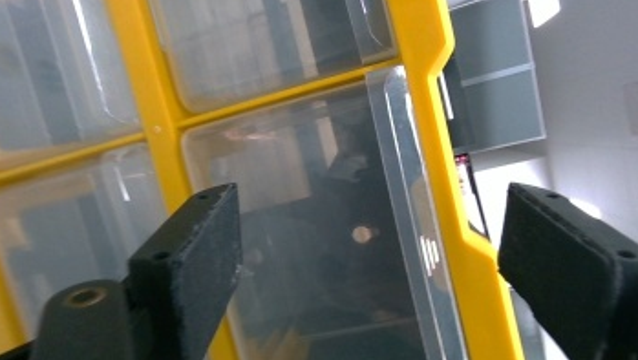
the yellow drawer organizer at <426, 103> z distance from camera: 12 centimeters
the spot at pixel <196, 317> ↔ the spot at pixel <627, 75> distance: 241 centimeters
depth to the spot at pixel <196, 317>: 8 centimeters
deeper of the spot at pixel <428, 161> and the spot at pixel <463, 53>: The spot at pixel <463, 53>
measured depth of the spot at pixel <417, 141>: 13 centimeters
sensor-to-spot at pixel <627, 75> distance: 186 centimeters
